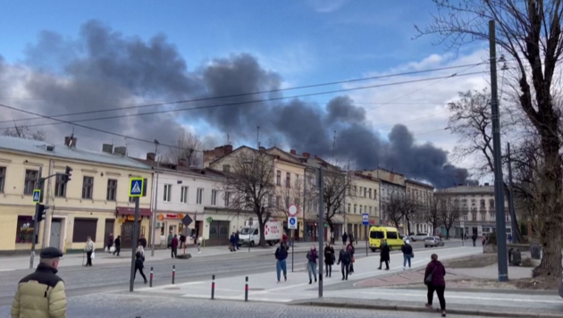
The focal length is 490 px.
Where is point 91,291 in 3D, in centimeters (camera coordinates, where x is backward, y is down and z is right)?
(-1761, 480, -686)

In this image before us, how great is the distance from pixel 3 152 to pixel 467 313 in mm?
34400

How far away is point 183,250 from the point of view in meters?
43.6

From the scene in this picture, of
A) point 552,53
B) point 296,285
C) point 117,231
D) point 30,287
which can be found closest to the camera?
point 30,287

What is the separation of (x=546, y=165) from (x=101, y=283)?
1805cm

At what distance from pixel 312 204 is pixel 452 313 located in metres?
58.2

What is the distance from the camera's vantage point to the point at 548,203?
17719 millimetres

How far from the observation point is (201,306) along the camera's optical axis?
13953 mm

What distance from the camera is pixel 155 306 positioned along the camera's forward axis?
13734 mm

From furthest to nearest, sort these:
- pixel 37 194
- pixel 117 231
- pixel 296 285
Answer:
pixel 117 231 > pixel 37 194 > pixel 296 285

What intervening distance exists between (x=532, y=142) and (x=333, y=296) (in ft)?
66.5

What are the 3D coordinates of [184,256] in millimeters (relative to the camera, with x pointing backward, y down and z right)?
(-36781, 7388, -7321)

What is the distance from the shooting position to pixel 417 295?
16.1 metres

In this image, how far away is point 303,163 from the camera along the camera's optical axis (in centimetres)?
7300

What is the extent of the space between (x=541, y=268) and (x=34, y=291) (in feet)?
58.2

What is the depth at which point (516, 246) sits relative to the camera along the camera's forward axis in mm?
36781

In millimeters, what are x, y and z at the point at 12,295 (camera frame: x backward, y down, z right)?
(-16219, 4537, -8941)

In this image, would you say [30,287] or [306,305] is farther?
[306,305]

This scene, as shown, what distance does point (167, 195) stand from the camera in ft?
163

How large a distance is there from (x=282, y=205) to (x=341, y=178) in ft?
28.4

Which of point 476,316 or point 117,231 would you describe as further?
point 117,231

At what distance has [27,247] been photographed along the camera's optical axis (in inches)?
1451

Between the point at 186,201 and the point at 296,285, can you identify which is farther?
the point at 186,201
